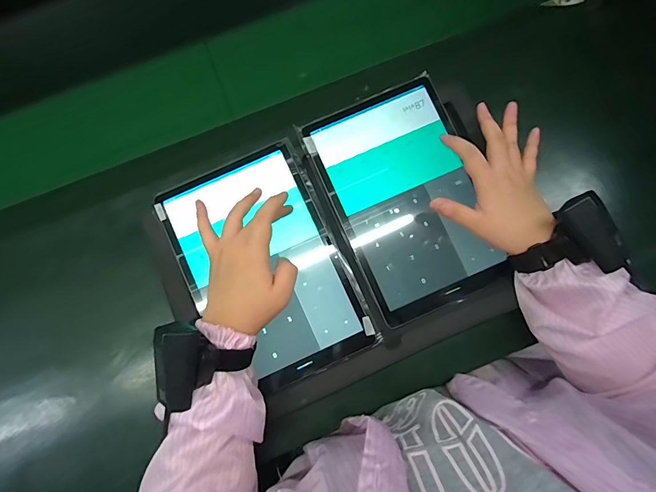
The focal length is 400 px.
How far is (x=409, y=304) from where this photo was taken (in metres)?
0.443

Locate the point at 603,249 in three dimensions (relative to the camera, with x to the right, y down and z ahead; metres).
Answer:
(0.246, 0.003, 0.353)

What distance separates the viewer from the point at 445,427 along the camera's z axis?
329 millimetres

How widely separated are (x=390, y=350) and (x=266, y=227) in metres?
0.188

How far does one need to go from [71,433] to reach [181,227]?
0.857 feet

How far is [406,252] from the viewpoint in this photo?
451mm

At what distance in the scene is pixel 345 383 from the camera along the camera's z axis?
0.423m

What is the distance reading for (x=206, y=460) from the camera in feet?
1.113

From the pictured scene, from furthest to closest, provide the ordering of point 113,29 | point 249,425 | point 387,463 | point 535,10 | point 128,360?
point 113,29 > point 535,10 > point 128,360 > point 249,425 > point 387,463

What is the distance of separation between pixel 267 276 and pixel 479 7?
532 millimetres

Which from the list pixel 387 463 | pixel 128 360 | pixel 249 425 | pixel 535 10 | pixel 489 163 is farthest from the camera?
pixel 535 10

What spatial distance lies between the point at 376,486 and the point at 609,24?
60.9 centimetres

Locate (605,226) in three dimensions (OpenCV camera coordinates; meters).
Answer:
(0.246, -0.017, 0.351)

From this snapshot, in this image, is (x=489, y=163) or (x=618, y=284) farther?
(x=489, y=163)

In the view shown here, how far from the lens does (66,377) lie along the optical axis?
45.6 centimetres

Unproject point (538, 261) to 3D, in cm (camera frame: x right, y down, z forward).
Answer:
(20.8, 1.5, 39.1)

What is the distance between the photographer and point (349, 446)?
33.2 centimetres

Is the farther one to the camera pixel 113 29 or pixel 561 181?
pixel 113 29

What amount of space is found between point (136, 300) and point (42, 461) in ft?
0.641

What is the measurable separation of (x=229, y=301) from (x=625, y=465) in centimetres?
30.8

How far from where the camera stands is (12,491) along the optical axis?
0.446 m

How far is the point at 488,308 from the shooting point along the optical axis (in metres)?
0.436

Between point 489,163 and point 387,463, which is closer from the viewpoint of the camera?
point 387,463
